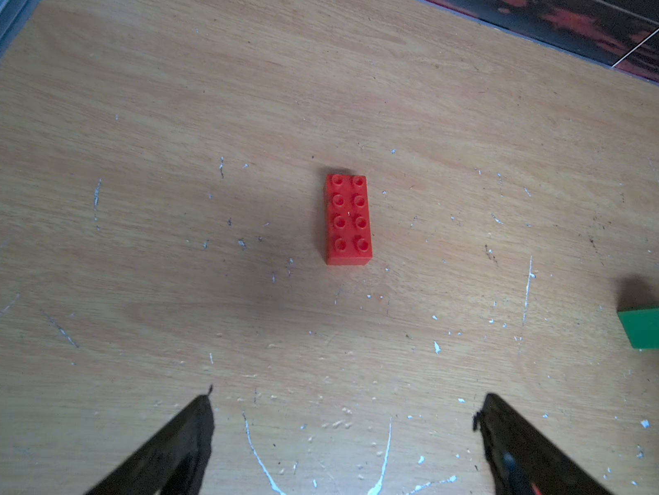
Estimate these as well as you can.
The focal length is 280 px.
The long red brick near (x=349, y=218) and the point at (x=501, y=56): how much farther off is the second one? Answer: Just about 114 millimeters.
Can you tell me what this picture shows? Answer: A red studded toy brick lies on a worn wooden surface between two dark gripper fingers, with part of a green object at the right edge and a dark, red-patterned item in the top right corner.
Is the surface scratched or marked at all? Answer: Yes, it has scratches and chips.
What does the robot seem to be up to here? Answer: It seems to be getting ready to pick up the red toy brick, though it hasn't gripped anything yet.
